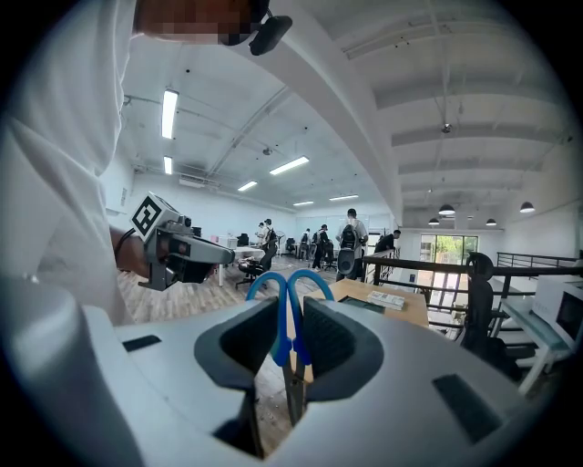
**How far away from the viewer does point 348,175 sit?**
15.5 ft

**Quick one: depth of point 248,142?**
10.7 ft

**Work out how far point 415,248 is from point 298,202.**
21.3 ft

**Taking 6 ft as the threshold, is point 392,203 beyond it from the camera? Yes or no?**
yes

